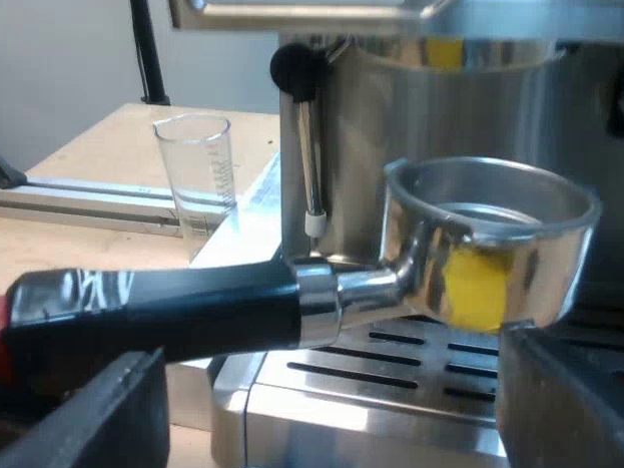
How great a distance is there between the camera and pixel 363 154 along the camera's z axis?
34.6cm

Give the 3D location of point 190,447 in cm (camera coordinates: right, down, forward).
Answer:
(-6.7, 11.8, 34.0)

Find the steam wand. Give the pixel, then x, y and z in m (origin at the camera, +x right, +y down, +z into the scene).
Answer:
(309, 162), at (-0.001, -0.041, 0.348)

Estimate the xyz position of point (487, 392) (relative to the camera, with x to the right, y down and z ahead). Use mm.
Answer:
(83, 75, 289)

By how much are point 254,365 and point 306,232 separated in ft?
0.305

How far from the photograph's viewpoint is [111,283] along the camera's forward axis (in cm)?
16.0

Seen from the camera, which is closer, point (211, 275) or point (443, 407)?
point (211, 275)

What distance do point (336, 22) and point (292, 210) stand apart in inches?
7.41

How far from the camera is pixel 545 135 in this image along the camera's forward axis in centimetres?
31.6

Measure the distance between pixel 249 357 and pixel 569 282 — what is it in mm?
193

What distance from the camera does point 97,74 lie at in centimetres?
114.5

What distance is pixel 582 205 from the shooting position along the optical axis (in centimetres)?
17.5

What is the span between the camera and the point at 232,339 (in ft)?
0.527

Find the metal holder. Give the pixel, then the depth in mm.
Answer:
[492, 243], 151 mm

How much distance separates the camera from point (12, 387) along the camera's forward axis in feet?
0.479

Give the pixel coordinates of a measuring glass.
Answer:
(196,177)

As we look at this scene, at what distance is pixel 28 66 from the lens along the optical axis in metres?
1.203

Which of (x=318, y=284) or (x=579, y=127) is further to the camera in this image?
(x=579, y=127)

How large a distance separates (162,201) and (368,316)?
1.250ft

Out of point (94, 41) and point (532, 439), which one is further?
point (94, 41)
